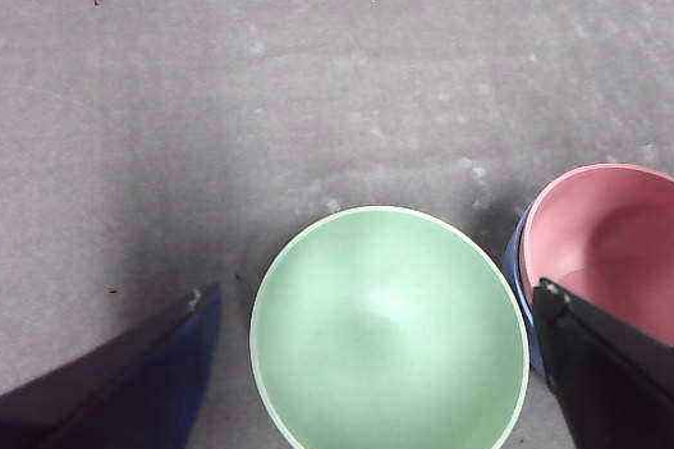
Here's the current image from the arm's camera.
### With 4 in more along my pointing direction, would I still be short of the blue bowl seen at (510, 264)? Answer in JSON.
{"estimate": true}

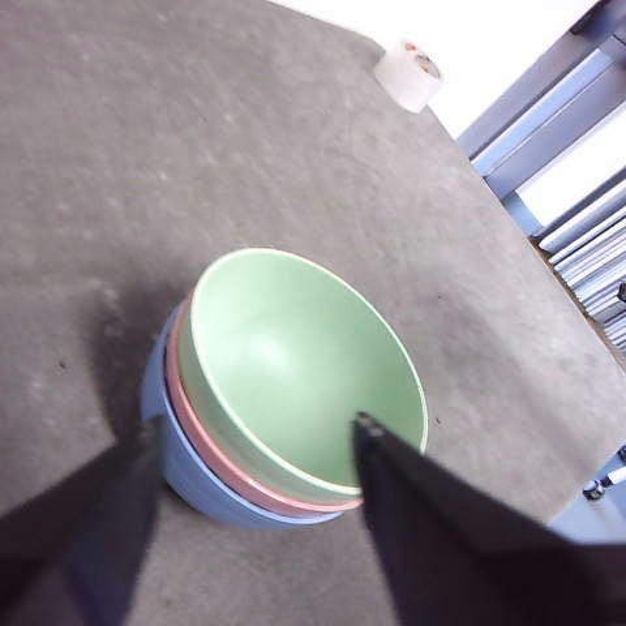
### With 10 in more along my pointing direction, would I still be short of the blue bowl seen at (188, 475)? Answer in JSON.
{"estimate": false}

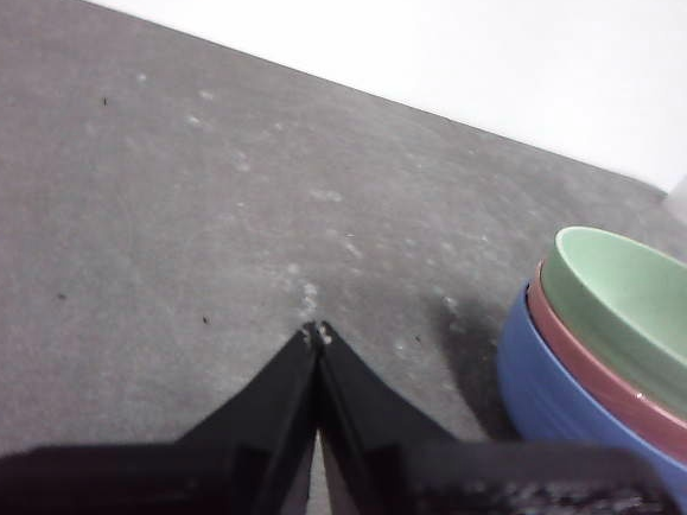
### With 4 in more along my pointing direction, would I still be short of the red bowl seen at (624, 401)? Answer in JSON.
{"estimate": false}

